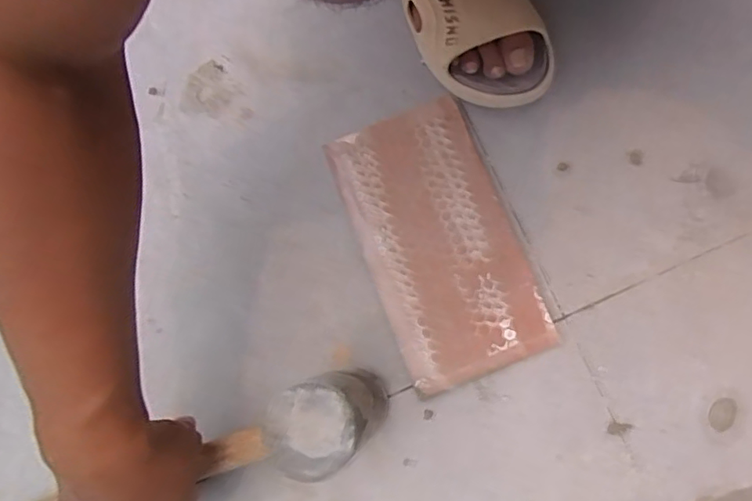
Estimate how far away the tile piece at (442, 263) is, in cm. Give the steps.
Opposite edges: (393, 116), (493, 373)
Actual size ≈ 24.8 cm
Apparent size = √((493 − 393)² + (373 − 116)²) = 276 px
Focal length ≈ 560 px
Depth = focal length × actual size / apparent size = 560 × 24.8 / 276 = 50.3 cm
